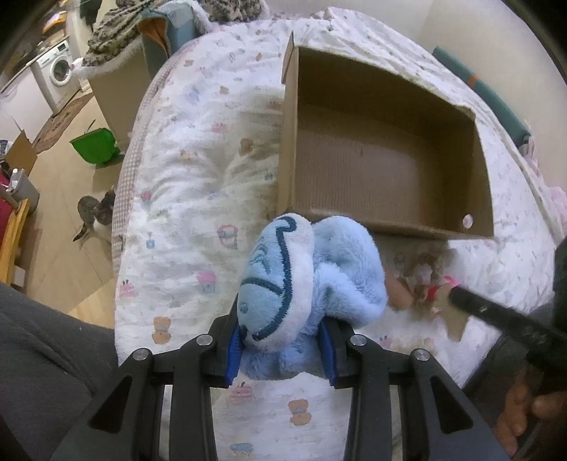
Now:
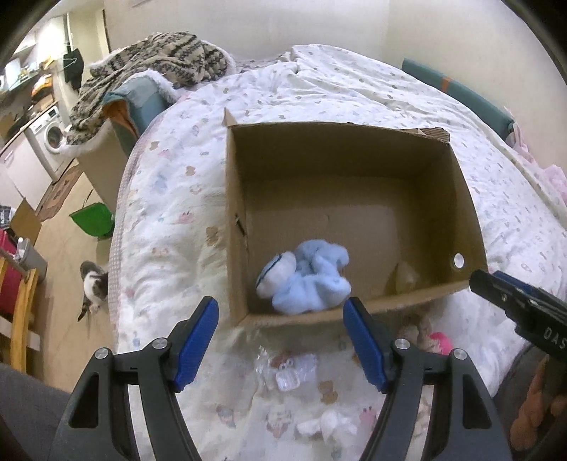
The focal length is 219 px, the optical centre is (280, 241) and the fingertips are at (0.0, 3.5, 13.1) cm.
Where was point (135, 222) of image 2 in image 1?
[164, 125]
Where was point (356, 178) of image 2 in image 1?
[387, 126]
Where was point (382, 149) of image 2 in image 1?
[418, 106]
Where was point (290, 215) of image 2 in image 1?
[328, 139]
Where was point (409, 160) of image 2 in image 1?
[437, 124]
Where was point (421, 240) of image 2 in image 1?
[436, 194]
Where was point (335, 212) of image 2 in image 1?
[367, 148]
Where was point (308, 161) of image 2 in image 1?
[351, 98]
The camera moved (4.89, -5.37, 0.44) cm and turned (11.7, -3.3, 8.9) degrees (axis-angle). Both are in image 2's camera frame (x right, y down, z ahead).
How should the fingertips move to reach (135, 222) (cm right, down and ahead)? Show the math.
Same point in image 1: (164, 125)
Lens distortion: large, but it has little effect on this depth
With the camera's turn undone = (164, 125) rotated by (-11.7, 3.3, -8.9) degrees = (176, 195)
Shift in x = 176 - 135 = 41 px
Pixels from centre = 176 - 280 = -104 px
Depth = (focal length * move right - pixels from centre * move ahead) / shift = (219 * 4.89 - (-104) * 0.44) / 41 = (1070.91 - (-45.76)) / 41 = 1116.67 / 41 = 27.2 cm
Right of the camera: about -21.5 cm
Down from the camera: about -2.7 cm
Offset = (right, down, depth) - fingertips = (-21.5, -2.7, 27.2) - (0.0, 3.5, 13.1) = (-21.5, -6.2, 14.1) cm
Between the fingers? no
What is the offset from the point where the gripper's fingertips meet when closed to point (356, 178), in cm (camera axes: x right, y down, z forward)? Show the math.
Same point in image 1: (387, 126)
Lens distortion: too large to triangulate
Depth: about 29.7 cm
Right of the camera: about 11.0 cm
Down from the camera: about -9.2 cm
Offset = (right, down, depth) - fingertips = (11.0, -9.2, 29.7) - (0.0, 3.5, 13.1) = (11.0, -12.7, 16.6) cm
Between the fingers? no
